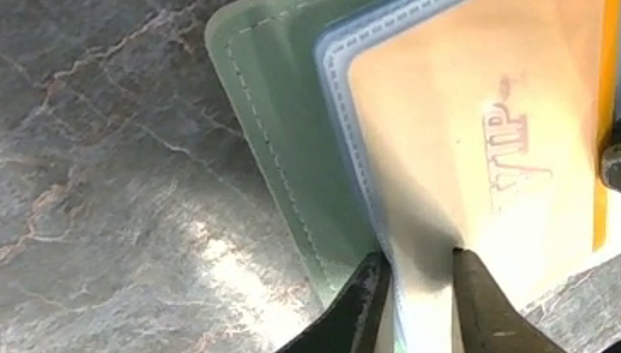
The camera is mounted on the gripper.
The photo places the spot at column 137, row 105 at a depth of 5 inches.
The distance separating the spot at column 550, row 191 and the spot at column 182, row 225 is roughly 3 inches.
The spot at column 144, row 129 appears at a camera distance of 5 inches.
